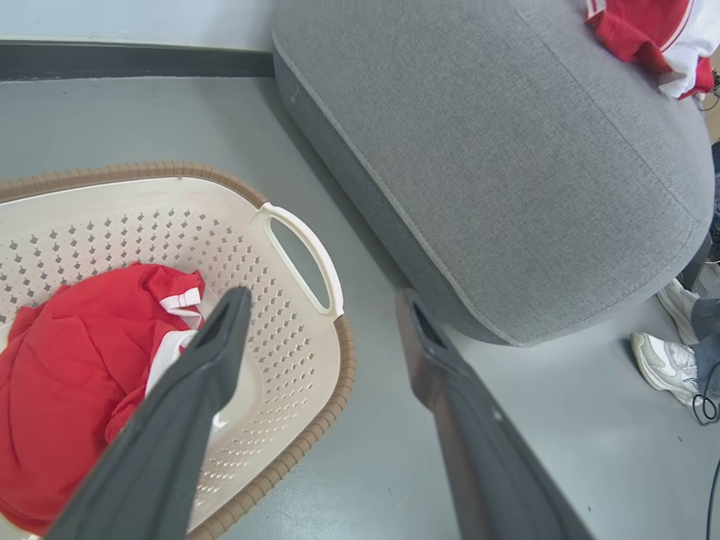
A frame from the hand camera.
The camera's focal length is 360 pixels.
depth reading for the white shoe at pixel (666, 358): 753 mm.
max dimension of the white shoe at pixel (666, 358): 164 mm.
the dark baseboard strip at pixel (76, 61) vs the clothing at pixel (82, 362) farther: The dark baseboard strip.
